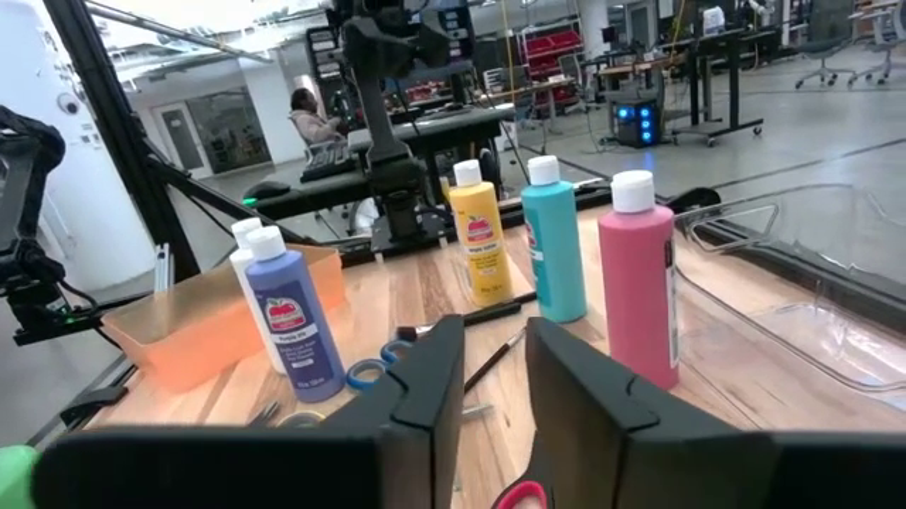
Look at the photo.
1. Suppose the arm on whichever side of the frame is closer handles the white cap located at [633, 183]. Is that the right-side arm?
yes
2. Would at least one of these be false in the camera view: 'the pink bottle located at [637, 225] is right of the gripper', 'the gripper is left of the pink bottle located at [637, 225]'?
no
